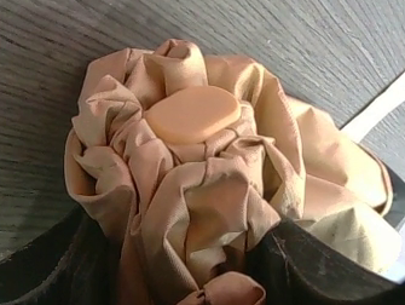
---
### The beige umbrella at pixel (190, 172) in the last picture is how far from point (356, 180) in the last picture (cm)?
9

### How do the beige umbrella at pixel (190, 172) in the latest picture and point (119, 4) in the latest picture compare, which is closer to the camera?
beige umbrella at pixel (190, 172) in the latest picture

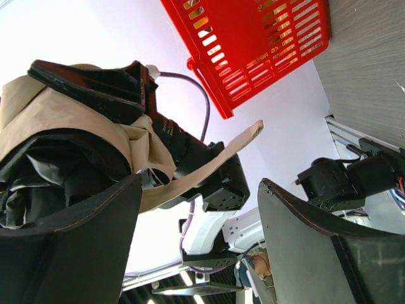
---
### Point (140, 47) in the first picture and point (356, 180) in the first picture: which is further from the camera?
point (356, 180) in the first picture

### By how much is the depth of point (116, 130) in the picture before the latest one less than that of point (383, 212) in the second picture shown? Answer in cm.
47

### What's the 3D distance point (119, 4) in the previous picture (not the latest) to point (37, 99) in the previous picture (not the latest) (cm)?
3

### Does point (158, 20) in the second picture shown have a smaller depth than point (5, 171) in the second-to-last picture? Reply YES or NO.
NO.

